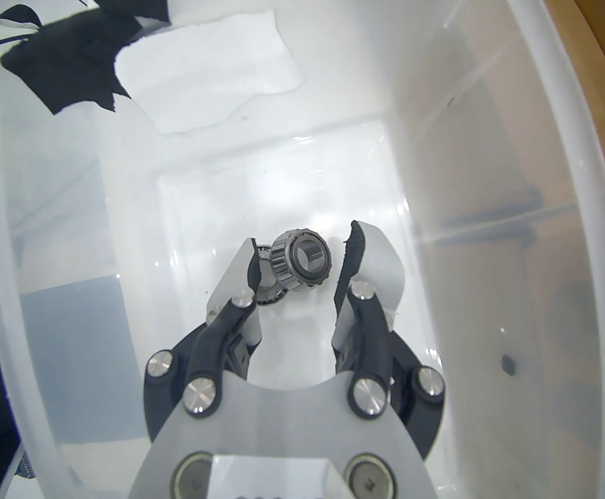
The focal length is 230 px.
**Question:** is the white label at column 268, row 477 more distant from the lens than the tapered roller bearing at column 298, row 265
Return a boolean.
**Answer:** false

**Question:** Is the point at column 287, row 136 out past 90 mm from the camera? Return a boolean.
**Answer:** true

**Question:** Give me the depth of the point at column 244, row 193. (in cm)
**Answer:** 15.9 cm

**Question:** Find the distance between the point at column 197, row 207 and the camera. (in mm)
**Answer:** 161 mm

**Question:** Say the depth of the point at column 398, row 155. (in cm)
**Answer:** 14.8 cm

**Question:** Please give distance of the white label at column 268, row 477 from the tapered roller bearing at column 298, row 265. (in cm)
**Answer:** 9.1 cm

